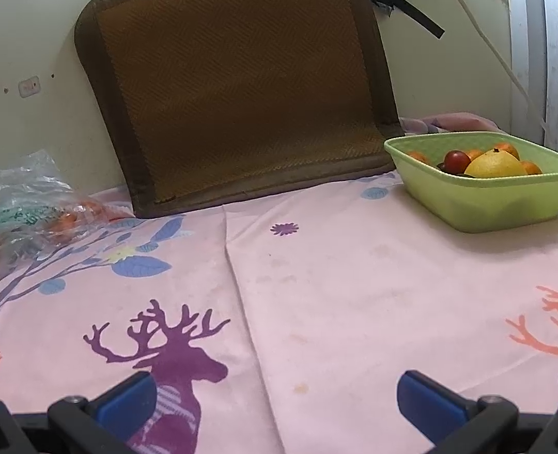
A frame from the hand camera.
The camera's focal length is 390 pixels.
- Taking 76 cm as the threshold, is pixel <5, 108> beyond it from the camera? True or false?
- false
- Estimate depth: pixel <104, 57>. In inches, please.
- Around 16.9 in.
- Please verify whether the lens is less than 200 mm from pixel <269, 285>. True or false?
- false
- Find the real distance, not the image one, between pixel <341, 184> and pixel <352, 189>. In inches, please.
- About 0.9 in apart.
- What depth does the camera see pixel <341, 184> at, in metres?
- I'd say 0.443 m.
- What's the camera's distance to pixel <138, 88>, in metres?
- 0.454 m or so.
